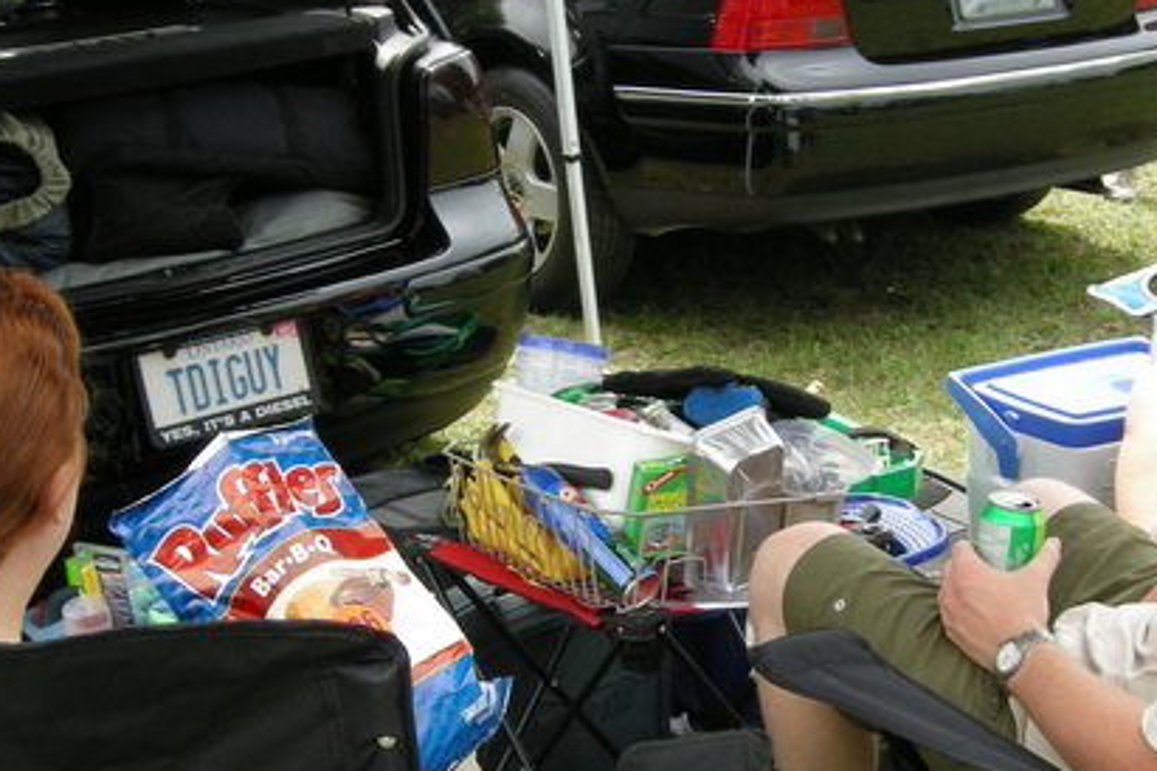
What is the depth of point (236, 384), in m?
3.876
